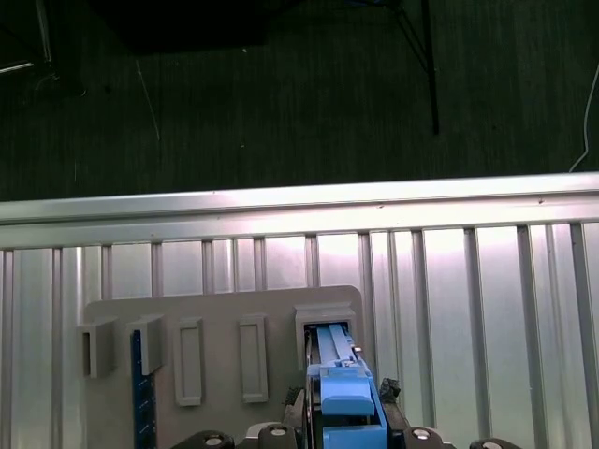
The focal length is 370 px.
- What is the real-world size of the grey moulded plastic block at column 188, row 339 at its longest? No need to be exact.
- I make the grey moulded plastic block at column 188, row 339 about 6 cm.
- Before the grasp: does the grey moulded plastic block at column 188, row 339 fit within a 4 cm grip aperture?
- yes
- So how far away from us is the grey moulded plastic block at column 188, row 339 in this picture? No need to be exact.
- 26 cm from the camera.
